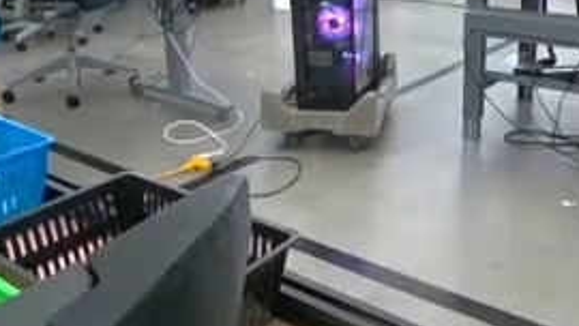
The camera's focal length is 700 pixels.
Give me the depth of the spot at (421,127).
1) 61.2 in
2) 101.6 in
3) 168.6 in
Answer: 2
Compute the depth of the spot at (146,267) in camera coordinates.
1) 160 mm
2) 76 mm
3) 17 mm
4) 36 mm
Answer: 2
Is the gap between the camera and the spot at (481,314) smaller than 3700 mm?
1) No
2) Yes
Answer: 2
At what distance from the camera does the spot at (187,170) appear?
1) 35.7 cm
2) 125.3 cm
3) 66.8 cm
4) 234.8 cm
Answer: 4
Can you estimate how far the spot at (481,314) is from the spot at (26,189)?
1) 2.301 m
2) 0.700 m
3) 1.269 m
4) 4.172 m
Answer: 3
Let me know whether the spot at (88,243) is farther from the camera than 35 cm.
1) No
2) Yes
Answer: 2
